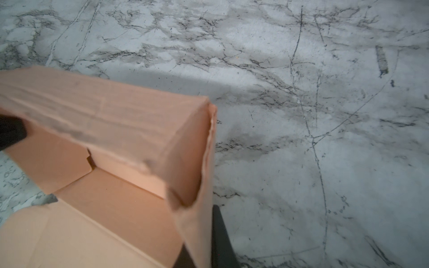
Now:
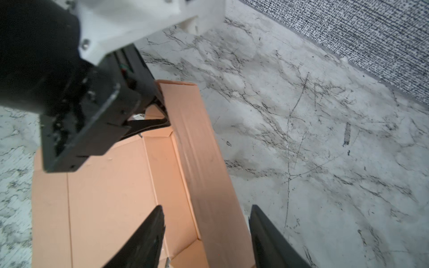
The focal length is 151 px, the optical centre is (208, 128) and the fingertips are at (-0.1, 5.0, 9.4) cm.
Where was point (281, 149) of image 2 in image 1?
[291, 107]
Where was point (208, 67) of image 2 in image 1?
[175, 42]
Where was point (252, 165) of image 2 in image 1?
[255, 139]
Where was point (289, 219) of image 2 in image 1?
[329, 200]
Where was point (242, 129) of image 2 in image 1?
[232, 98]
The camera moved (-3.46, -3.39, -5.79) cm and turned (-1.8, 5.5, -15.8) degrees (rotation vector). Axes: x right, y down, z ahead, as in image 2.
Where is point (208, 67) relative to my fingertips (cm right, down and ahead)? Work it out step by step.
In image 1: (175, 42)
Lens distortion: small
Without the rotation = (175, 42) rotated by (1.8, -5.5, 15.8) degrees = (185, 26)
Disparity in y = 26 − 67 = -41 px
Pixels from centre = 26 − 128 = -102 px
Depth = (focal length × move down − pixels from centre × move ahead) / disparity = (151 × (-3.39) − (-102) × (-5.79)) / (-41) = (-511.89 − 590.58) / (-41) = -1102.47 / (-41) = 26.9 cm
Right of the camera ≈ 0.1 cm
Down from the camera ≈ -10.2 cm
From the fingertips = (right, down, depth) − fingertips = (0.1, -10.2, 26.9) − (-0.1, 5.0, 9.4) = (0.2, -15.2, 17.5) cm
Between the fingers? no
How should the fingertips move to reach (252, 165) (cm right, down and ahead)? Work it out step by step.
In image 1: (255, 139)
Lens distortion: small, but non-square pixels can throw off triangulation
Depth by eye ≈ 22.3 cm
Right of the camera ≈ 6.5 cm
Down from the camera ≈ 5.1 cm
From the fingertips = (right, down, depth) − fingertips = (6.5, 5.1, 22.3) − (-0.1, 5.0, 9.4) = (6.6, 0.1, 12.9) cm
Between the fingers? no
